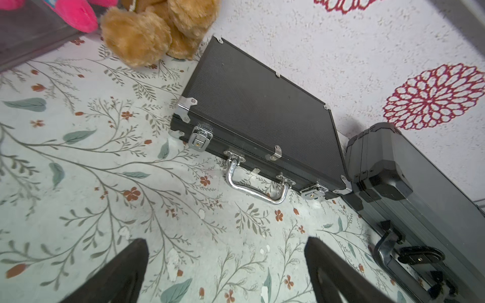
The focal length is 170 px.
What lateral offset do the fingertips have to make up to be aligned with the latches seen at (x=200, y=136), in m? Left: 0.040 metres
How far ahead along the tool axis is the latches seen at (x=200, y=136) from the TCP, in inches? 5.6 inches
